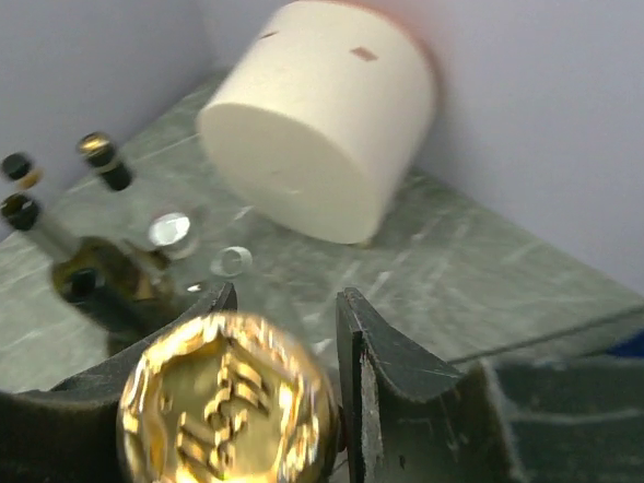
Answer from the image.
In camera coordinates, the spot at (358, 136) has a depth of 45 cm.
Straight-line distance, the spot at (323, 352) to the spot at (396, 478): 52 cm.
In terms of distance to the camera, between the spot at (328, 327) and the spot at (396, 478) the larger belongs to the spot at (328, 327).
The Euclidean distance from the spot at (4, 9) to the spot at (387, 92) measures 51 cm.
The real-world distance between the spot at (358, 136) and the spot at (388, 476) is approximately 41 cm.
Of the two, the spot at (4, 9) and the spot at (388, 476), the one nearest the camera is the spot at (388, 476).
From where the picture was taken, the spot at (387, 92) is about 48 cm away.
